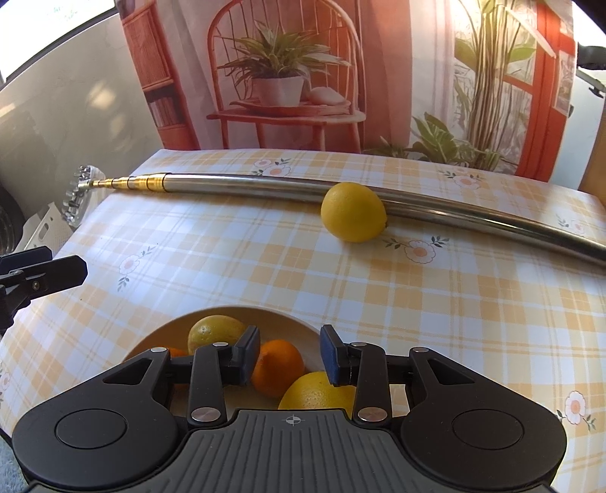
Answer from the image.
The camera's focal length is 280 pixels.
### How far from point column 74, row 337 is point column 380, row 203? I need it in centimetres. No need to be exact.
35 centimeters

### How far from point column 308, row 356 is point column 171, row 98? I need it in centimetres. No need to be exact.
89 centimeters

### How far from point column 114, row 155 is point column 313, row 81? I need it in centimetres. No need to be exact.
96 centimeters

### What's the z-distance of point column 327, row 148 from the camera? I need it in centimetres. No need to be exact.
70 centimeters

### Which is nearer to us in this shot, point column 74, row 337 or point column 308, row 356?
point column 308, row 356

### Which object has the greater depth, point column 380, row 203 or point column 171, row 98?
point column 171, row 98

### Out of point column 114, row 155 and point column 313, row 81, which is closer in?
point column 313, row 81

